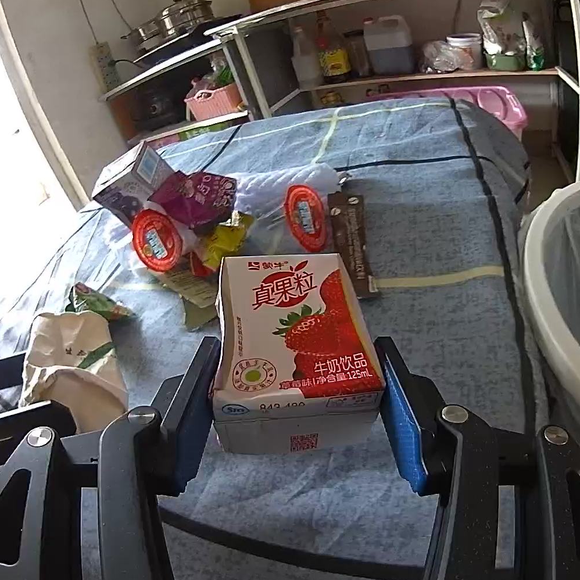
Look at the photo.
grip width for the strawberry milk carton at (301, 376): 4.8 centimetres
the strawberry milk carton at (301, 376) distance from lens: 10.0 centimetres
